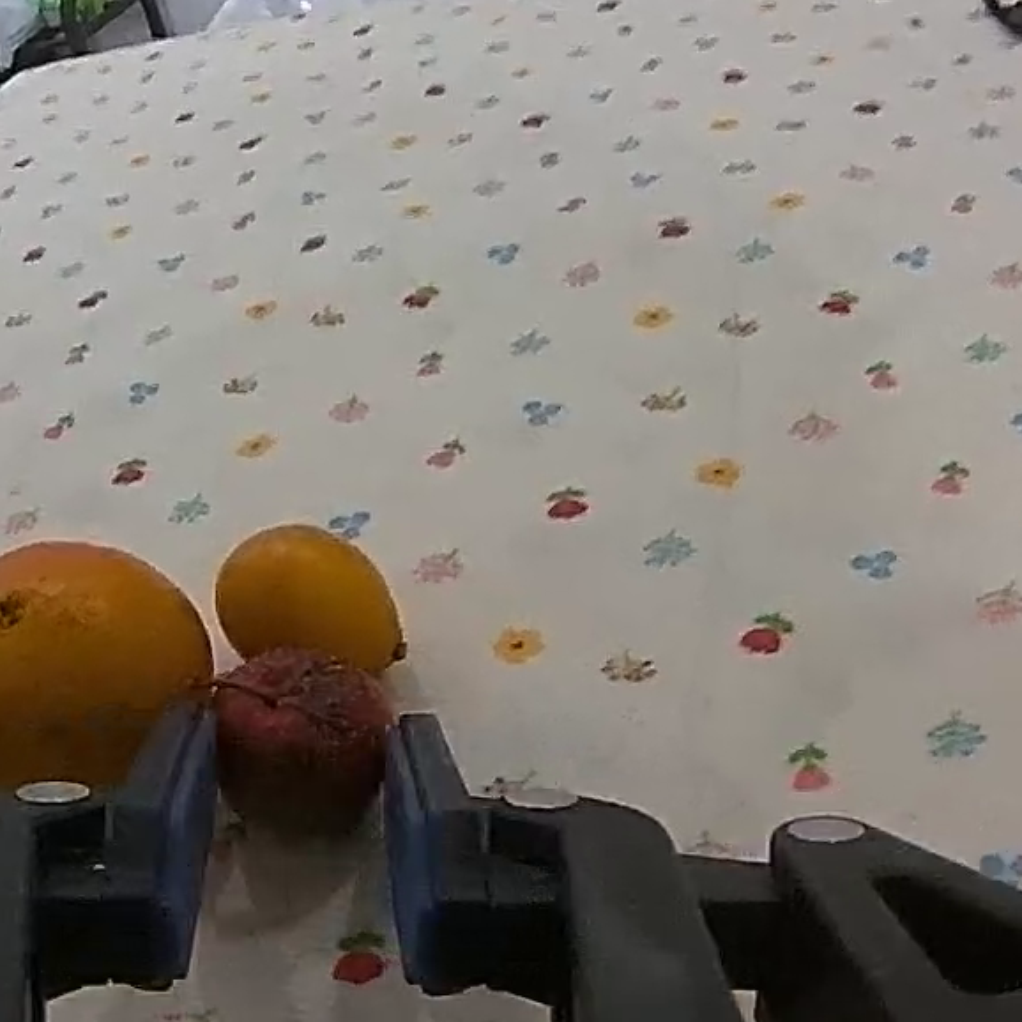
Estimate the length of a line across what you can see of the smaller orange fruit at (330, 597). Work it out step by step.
Real size ≈ 2.6 cm
Edges: (215, 584), (397, 606)
Size in the image = √((397 - 215)² + (606 - 584)²) = 183 px
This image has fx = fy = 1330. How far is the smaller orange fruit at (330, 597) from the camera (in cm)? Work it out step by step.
Distance from the camera = focal length × real size / size in the image = 1330 × 2.6 / 183 = 18.9 cm
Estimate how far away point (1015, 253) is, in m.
0.23
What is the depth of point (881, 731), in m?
0.16
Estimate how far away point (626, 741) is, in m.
0.17
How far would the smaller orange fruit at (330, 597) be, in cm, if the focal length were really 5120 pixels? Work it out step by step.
Distance from the camera = focal length × real size / size in the image = 5120 × 2.6 / 183 = 72.7 cm
